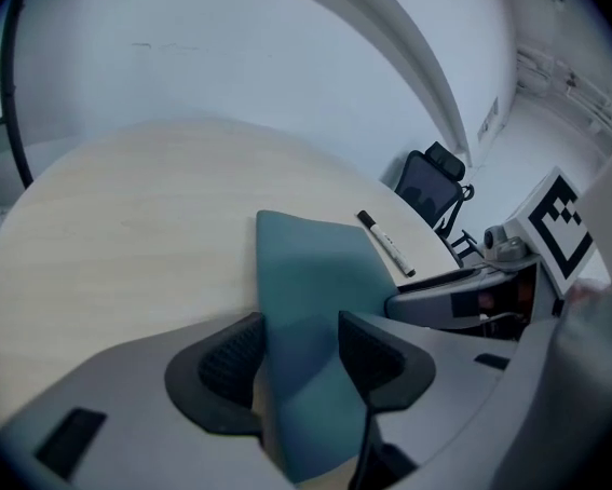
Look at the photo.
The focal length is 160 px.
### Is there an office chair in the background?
Yes, there is an office chair in the background.

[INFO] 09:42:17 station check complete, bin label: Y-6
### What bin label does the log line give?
The log line gives the bin label Y-6.

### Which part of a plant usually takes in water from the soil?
The roots usually take in water from the soil.

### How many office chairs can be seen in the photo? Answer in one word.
One

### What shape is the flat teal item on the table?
The flat teal item is roughly rectangular.

### Depth to the black-and-white marker at 385,242, please. [inches] Just the number.
10.5

